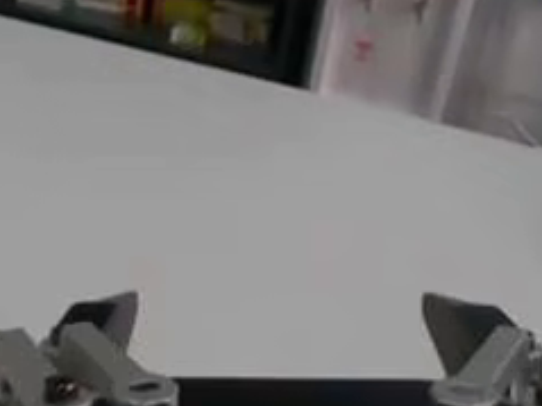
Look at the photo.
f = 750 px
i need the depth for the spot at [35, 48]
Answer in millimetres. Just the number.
649
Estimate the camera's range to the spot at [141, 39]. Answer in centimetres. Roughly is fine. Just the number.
173
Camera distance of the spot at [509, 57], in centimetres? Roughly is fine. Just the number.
183
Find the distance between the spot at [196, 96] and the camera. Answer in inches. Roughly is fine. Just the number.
24
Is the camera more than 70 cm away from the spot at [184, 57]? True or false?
True.
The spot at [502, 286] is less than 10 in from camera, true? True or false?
False.
